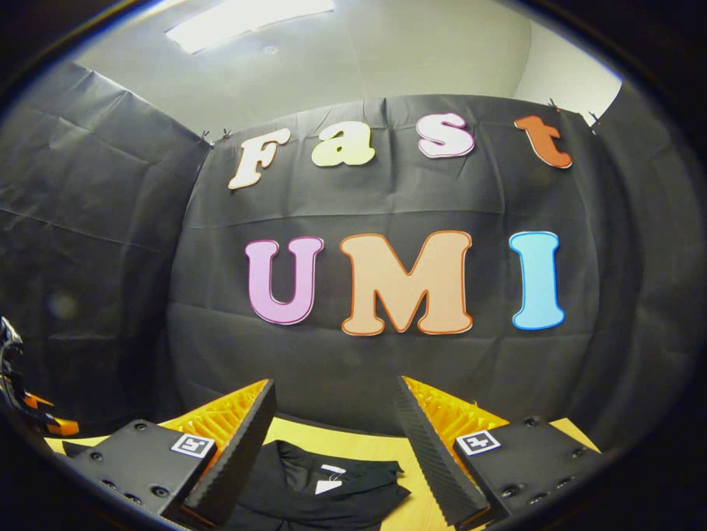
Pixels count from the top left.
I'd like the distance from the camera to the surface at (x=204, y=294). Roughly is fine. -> 33 inches
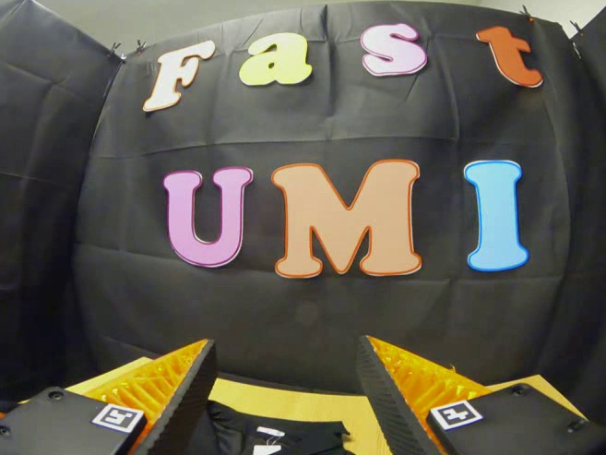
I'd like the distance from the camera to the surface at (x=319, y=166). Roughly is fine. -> 29 inches
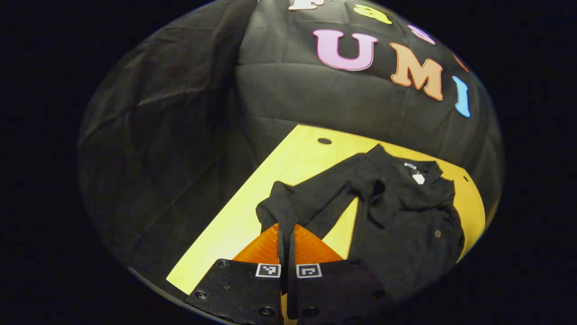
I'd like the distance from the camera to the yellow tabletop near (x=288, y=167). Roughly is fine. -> 13 inches
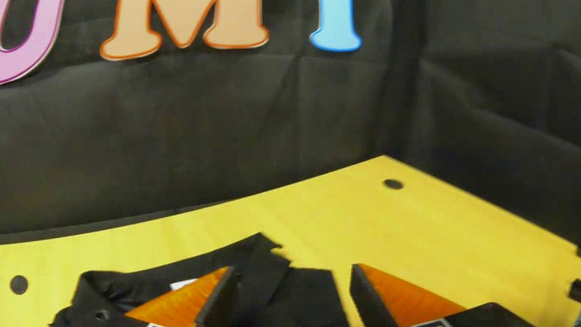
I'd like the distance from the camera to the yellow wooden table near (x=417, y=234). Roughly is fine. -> 16 inches
